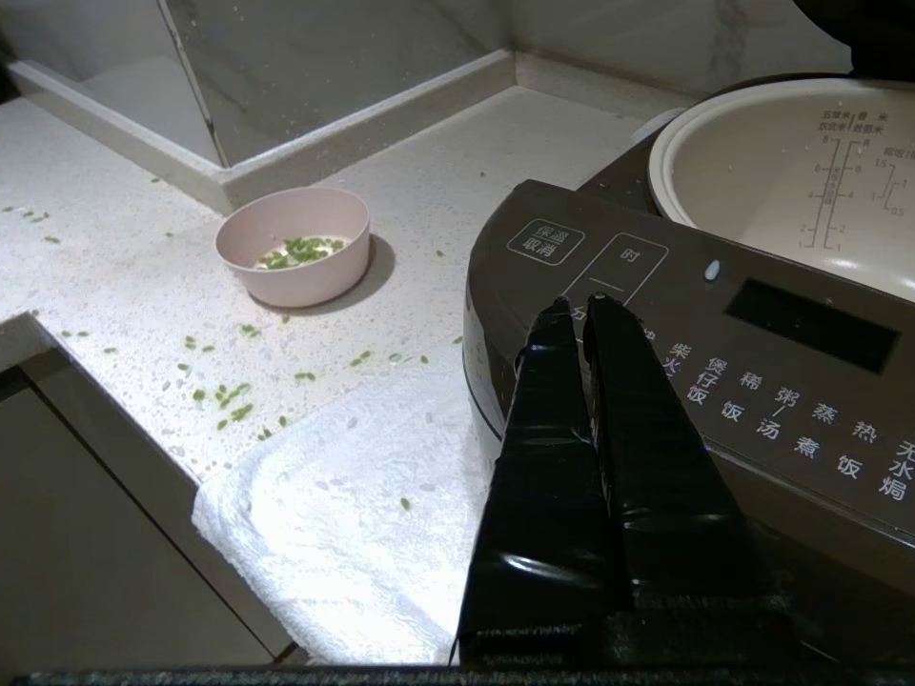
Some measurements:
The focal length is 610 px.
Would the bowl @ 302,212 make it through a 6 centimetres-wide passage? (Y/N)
N
